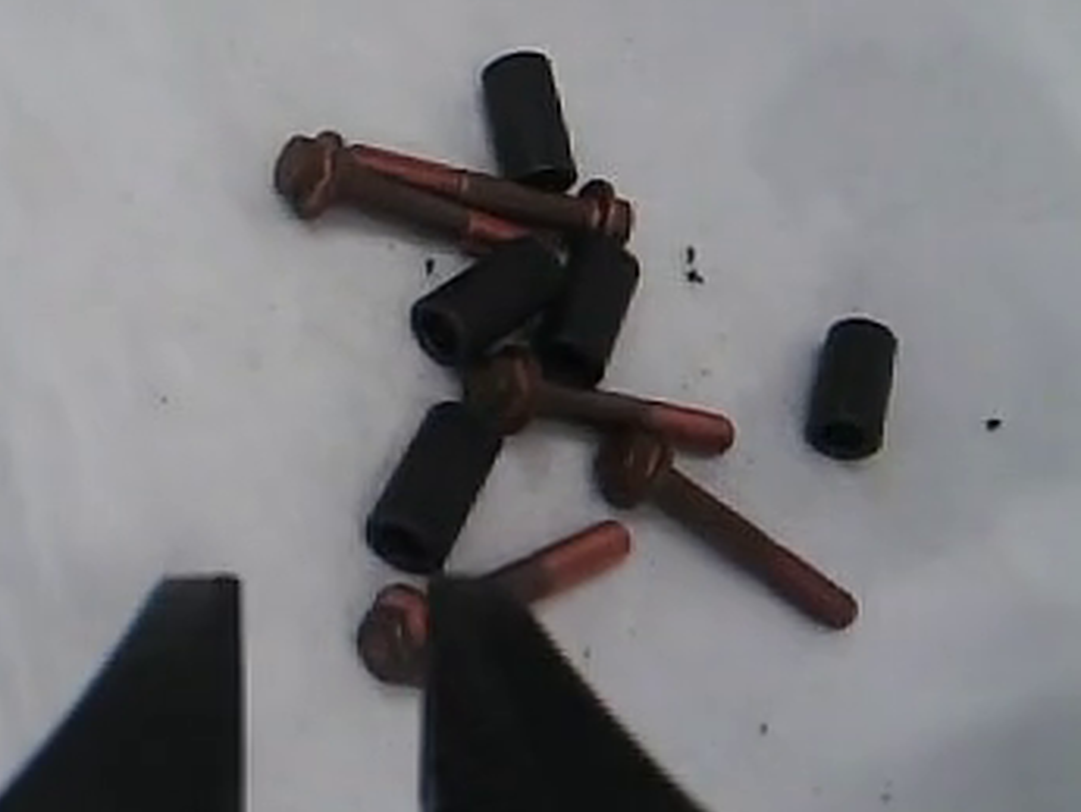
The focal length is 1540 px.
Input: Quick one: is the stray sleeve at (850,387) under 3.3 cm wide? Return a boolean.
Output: true
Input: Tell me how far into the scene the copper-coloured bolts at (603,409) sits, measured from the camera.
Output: 35.0 cm
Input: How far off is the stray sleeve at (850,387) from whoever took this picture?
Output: 38.6 cm
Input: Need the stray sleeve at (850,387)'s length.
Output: 3.8 cm
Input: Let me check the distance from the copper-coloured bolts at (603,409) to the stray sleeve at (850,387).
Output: 7.7 cm
